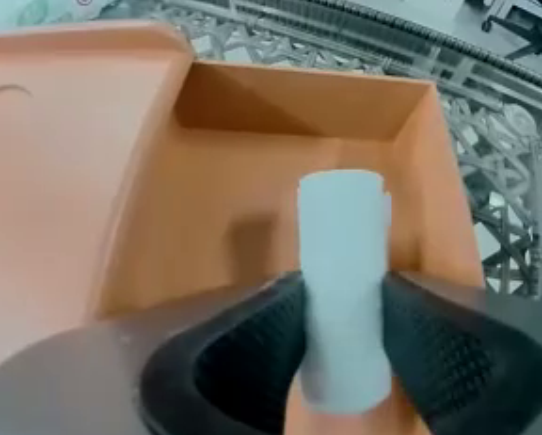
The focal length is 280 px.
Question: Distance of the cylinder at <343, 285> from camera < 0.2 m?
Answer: Yes.

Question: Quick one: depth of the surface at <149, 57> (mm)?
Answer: 111 mm.

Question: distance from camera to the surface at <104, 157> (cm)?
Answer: 10.3 cm.

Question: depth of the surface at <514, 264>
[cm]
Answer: 15.1 cm.

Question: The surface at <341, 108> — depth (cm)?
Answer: 13.5 cm.

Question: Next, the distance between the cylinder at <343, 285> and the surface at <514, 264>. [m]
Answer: 0.142 m.

